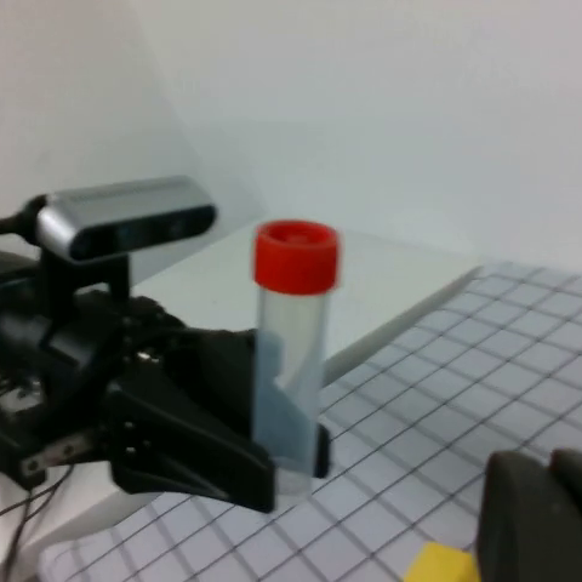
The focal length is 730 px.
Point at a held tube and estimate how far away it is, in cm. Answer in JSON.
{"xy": [292, 351], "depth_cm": 23.7}
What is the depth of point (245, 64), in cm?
112.1
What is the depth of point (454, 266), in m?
0.90
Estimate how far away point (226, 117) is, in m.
1.27
